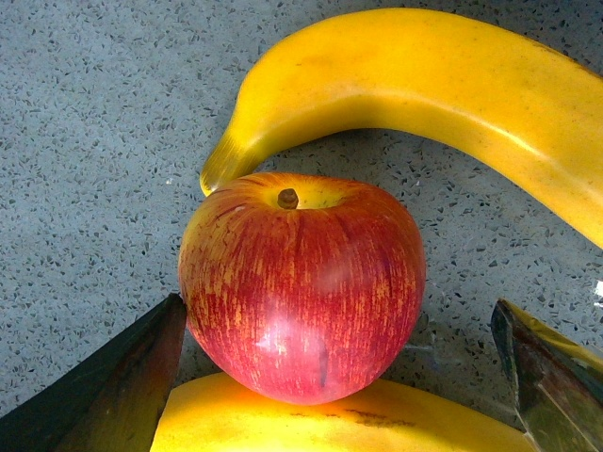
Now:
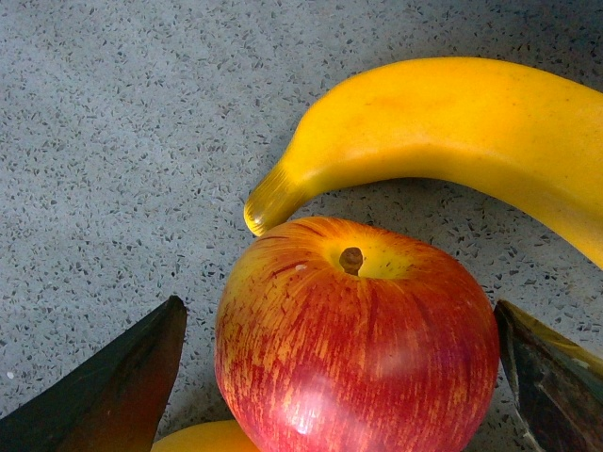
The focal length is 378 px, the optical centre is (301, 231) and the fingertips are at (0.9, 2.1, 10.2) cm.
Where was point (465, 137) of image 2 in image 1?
[390, 84]
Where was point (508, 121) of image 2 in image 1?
[425, 64]
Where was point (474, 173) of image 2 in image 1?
[404, 117]
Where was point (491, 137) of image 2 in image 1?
[412, 81]
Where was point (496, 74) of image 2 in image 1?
[411, 22]
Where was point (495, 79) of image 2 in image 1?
[410, 27]
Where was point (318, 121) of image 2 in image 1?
[256, 86]
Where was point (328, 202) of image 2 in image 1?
[280, 164]
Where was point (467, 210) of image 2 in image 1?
[407, 153]
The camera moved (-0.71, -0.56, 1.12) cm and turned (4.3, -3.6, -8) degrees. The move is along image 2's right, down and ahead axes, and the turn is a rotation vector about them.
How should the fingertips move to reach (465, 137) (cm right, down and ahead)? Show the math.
Same point in image 1: (390, 84)
Lens distortion: small
Without the rotation = (390, 84) rotated by (-4.3, 3.6, 8) degrees = (431, 129)
Disparity in x = 431 - 465 = -34 px
Pixels from centre = 431 - 301 = 130 px
Depth = (focal length * move right - pixels from centre * move ahead) / disparity = (378 * (-0.71) - 130 * 1.12) / (-34) = (-268.38 - 145.6) / (-34) = -413.98 / (-34) = 12.2 cm
Right of the camera = (x - centre x) * depth / focal length = (465 - 301) * 12.2 / 378 = 5.3 cm
Down from the camera = (y - centre y) * depth / focal length = (137 - 231) * 12.2 / 378 = -3.0 cm
From the fingertips = (right, down, depth) - fingertips = (5.3, -3.0, 12.2) - (0.9, 2.1, 10.2) = (4.4, -5.1, 2.0) cm
Would the fingertips close on that exact spot? no
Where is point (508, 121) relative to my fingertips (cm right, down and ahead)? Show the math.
Same point in image 1: (425, 64)
Lens distortion: small
Without the rotation = (425, 64) rotated by (-4.3, 3.6, 8) degrees = (468, 113)
Disparity in x = 468 - 508 = -40 px
Pixels from centre = 468 - 301 = 167 px
Depth = (focal length * move right - pixels from centre * move ahead) / disparity = (378 * (-0.71) - 167 * 1.12) / (-40) = (-268.38 - 187.04) / (-40) = -455.42 / (-40) = 11.4 cm
Right of the camera = (x - centre x) * depth / focal length = (508 - 301) * 11.4 / 378 = 6.2 cm
Down from the camera = (y - centre y) * depth / focal length = (121 - 231) * 11.4 / 378 = -3.3 cm
From the fingertips = (right, down, depth) - fingertips = (6.2, -3.3, 11.4) - (0.9, 2.1, 10.2) = (5.3, -5.4, 1.2) cm
Would the fingertips close on that exact spot? no
